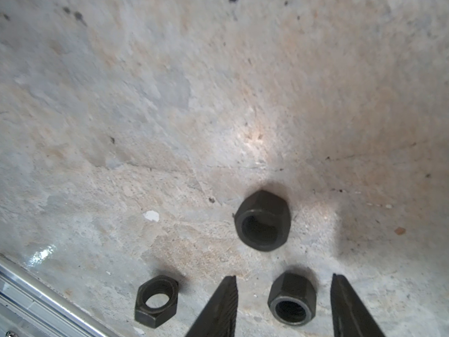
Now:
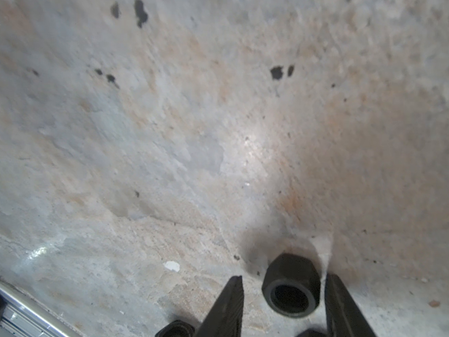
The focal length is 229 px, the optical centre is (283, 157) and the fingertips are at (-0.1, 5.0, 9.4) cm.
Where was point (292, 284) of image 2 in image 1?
[261, 217]
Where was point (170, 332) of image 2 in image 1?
[153, 286]
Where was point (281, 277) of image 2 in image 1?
[250, 209]
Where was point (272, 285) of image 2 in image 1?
[242, 217]
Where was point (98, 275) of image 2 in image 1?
[83, 233]
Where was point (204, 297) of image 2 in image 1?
[184, 247]
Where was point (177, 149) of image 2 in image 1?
[146, 87]
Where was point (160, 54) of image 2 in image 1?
out of view
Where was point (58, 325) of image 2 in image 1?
[49, 293]
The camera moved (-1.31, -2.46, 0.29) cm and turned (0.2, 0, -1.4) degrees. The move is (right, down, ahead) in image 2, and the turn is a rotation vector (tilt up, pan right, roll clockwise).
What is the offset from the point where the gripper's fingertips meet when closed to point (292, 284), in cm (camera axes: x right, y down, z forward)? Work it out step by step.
Match in image 1: (261, 217)
Lens distortion: small, but non-square pixels can throw off triangulation
Estimated depth ~ 8.6 cm
Right of the camera ~ 0.3 cm
Down from the camera ~ 4.4 cm
From the fingertips = (right, down, depth) - fingertips = (0.3, 4.4, 8.6) - (-0.1, 5.0, 9.4) = (0.4, -0.6, -0.8) cm
Between the fingers? yes
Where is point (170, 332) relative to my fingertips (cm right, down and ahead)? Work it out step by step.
Match in image 1: (153, 286)
Lens distortion: small
Corrected for the turn = (153, 286) rotated by (-0.2, 0, 1.4) degrees = (150, 284)
Disparity in y = 284 - 332 = -48 px
Pixels from centre = 284 - 157 = 127 px
Depth = (focal length * move down - pixels from centre * move ahead) / disparity = (229 * (-2.46) - 127 * 0.29) / (-48) = (-563.34 - 36.83) / (-48) = -600.17 / (-48) = 12.5 cm
Right of the camera ~ -6.2 cm
Down from the camera ~ 8.9 cm
From the fingertips = (right, down, depth) - fingertips = (-6.2, 8.9, 12.5) - (-0.1, 5.0, 9.4) = (-6.1, 3.9, 3.1) cm
Between the fingers? no
